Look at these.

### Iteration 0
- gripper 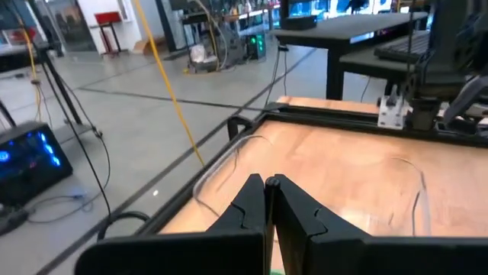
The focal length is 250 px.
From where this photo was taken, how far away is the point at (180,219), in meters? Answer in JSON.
{"result_m": 0.41}
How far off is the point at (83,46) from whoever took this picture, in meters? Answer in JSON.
{"result_m": 5.97}

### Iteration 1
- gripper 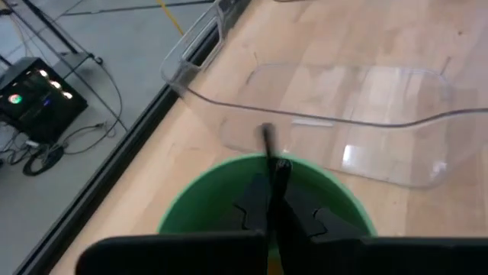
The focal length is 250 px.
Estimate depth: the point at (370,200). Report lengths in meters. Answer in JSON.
{"result_m": 0.21}
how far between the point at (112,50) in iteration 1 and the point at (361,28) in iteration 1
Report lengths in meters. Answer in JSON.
{"result_m": 2.88}

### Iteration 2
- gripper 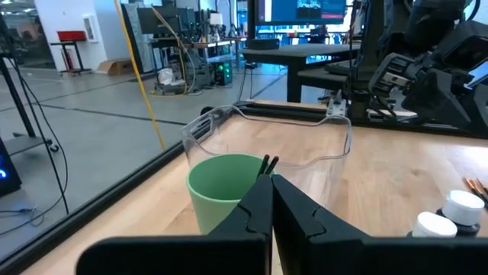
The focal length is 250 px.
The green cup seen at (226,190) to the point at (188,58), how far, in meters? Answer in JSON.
{"result_m": 4.85}

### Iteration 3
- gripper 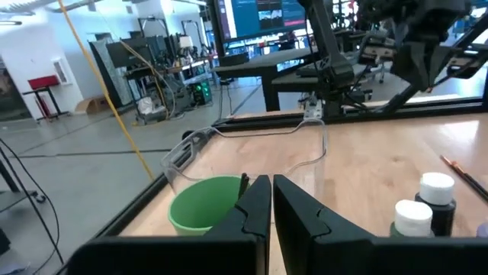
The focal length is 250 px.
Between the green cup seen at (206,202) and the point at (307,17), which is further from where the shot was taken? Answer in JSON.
{"result": "point at (307,17)"}
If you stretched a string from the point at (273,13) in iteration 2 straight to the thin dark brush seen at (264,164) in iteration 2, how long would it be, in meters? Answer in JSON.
{"result_m": 1.13}

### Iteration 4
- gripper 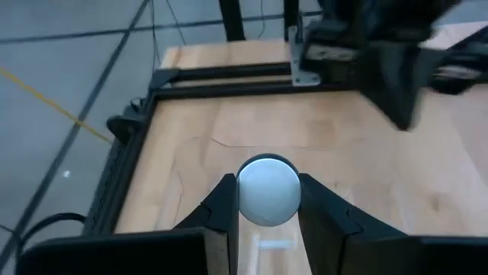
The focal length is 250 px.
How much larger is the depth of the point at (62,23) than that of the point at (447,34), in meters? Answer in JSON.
{"result_m": 2.06}

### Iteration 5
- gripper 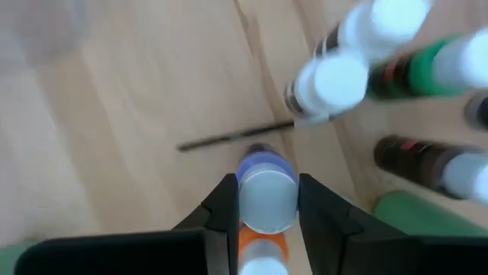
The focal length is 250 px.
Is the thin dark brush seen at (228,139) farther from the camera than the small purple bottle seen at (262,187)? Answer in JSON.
{"result": true}
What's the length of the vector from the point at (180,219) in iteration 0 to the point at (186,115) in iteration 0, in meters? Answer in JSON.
{"result_m": 2.62}
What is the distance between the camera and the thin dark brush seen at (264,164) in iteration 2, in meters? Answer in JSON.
{"result_m": 0.24}
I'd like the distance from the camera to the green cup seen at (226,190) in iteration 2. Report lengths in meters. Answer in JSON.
{"result_m": 0.28}
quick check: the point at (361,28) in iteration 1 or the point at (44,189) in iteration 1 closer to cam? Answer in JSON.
{"result": "point at (361,28) in iteration 1"}
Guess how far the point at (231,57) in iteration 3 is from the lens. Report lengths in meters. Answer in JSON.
{"result_m": 1.32}
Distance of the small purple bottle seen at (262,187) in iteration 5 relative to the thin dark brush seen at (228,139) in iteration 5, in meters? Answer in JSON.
{"result_m": 0.12}
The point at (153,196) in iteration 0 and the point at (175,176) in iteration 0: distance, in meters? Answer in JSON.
{"result_m": 0.23}
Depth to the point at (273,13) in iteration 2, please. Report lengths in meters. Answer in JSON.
{"result_m": 1.18}
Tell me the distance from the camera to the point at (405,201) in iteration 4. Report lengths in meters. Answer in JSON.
{"result_m": 0.34}
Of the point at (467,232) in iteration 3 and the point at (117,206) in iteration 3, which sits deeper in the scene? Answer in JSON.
{"result": "point at (117,206) in iteration 3"}
